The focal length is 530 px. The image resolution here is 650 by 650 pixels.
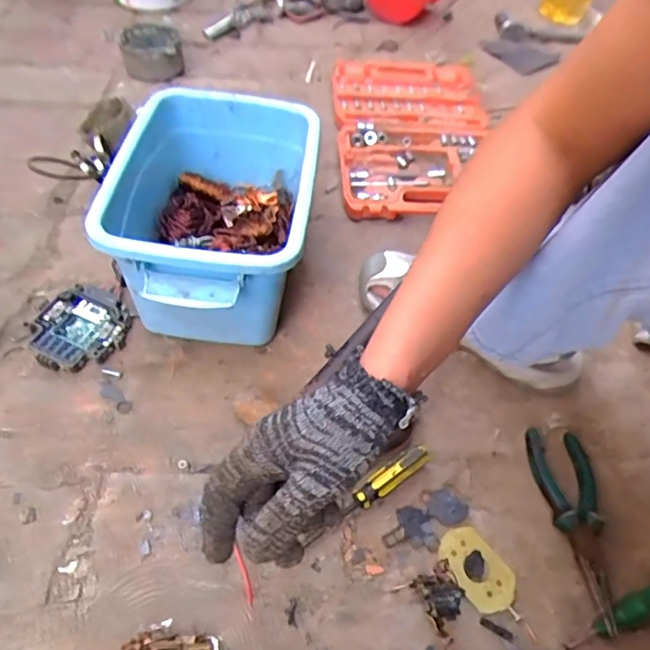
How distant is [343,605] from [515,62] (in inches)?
42.17

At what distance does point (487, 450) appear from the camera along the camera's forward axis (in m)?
0.563

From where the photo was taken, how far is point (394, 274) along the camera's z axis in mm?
627

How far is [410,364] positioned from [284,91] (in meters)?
0.768

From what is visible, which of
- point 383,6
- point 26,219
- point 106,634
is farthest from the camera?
point 383,6

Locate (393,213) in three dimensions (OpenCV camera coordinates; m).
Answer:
(0.096, -0.156, 0.751)

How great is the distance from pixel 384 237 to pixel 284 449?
47.0cm

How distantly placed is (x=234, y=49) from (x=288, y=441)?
3.069 ft

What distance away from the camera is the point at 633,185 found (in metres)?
0.307

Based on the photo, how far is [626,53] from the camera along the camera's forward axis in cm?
29.7

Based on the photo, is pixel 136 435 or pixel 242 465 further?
pixel 136 435

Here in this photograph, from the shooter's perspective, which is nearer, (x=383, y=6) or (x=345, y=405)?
(x=345, y=405)

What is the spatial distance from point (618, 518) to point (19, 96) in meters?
1.035

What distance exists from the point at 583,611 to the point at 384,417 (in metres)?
0.321

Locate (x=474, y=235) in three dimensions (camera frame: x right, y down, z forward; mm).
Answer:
(98, -58, 348)

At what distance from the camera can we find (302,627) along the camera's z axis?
448mm

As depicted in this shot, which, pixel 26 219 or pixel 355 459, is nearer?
pixel 355 459

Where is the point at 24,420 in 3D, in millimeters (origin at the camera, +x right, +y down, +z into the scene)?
(-302, 96, 536)

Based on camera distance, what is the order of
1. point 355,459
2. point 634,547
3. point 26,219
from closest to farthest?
point 355,459, point 634,547, point 26,219

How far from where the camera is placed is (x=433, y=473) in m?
0.535

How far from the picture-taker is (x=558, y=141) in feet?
1.064

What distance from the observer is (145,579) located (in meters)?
0.459

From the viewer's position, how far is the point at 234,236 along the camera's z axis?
2.065 feet
